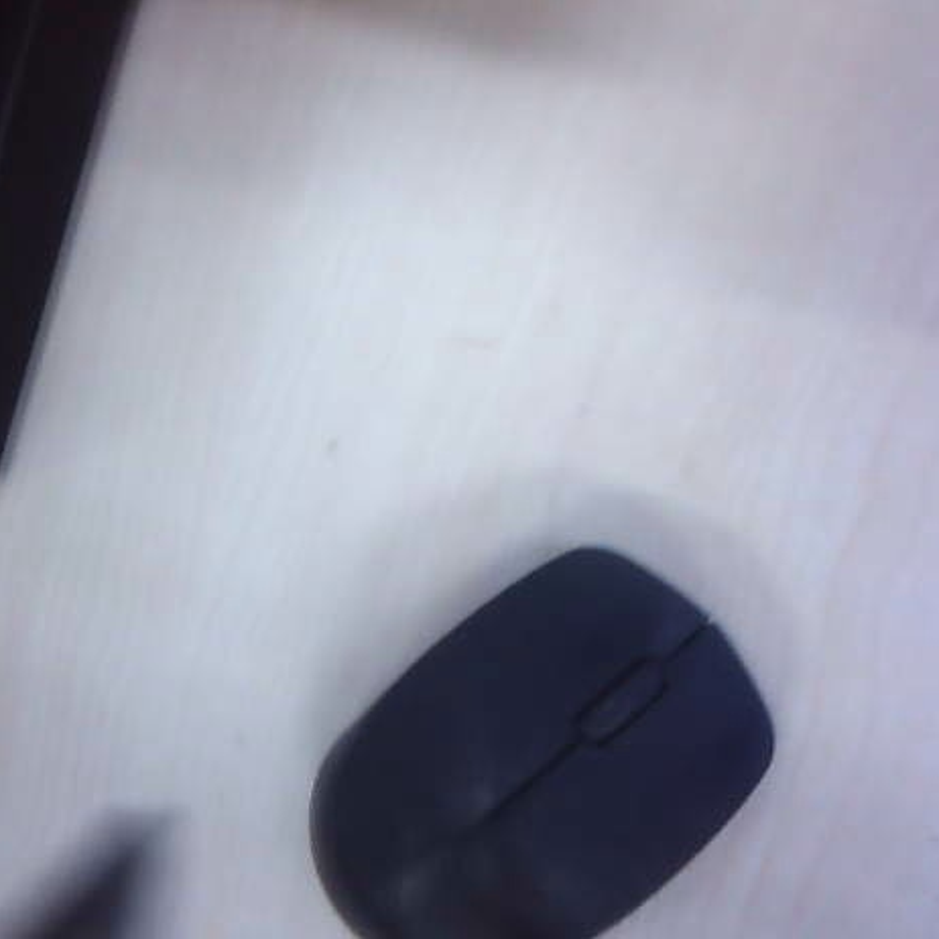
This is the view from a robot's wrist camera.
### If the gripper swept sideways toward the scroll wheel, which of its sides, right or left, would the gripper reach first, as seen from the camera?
left

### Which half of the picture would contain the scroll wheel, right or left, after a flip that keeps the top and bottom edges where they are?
left

